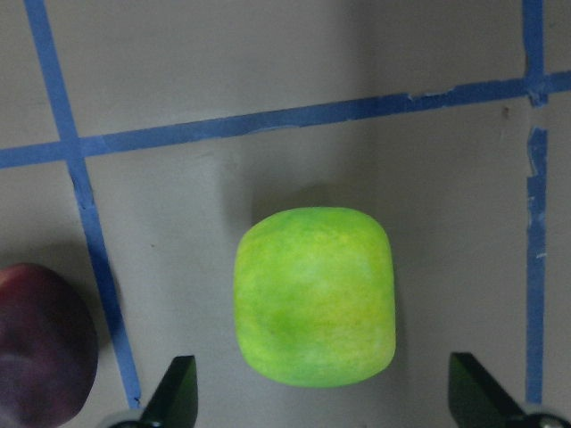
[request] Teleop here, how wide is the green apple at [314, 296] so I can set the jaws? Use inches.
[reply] 2.6 in.
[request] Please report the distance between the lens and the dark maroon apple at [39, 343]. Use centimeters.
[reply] 18.9 cm.
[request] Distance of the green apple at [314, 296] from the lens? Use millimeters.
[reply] 158 mm.
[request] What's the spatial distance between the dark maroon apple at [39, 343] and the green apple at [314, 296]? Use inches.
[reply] 5.1 in.
